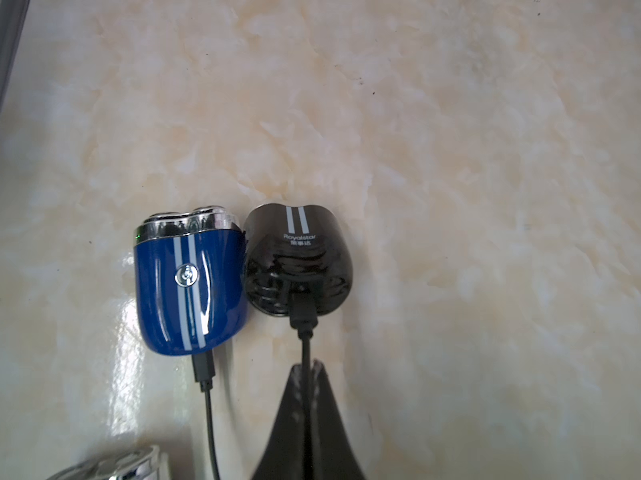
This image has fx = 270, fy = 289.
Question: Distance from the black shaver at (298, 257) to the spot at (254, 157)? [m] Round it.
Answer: 0.10 metres

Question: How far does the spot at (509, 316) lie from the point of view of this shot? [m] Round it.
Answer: 0.19 metres

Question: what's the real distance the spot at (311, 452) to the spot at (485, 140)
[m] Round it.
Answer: 0.25 metres

